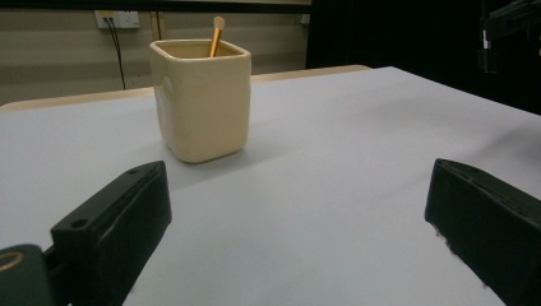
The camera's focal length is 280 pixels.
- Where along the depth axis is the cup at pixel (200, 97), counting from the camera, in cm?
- 25.1cm
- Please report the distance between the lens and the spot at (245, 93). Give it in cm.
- 28.0cm
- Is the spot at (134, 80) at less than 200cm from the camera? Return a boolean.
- True
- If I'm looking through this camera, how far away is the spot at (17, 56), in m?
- 1.096m
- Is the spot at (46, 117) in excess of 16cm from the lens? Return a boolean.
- True
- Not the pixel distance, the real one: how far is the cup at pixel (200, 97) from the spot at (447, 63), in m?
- 1.147m
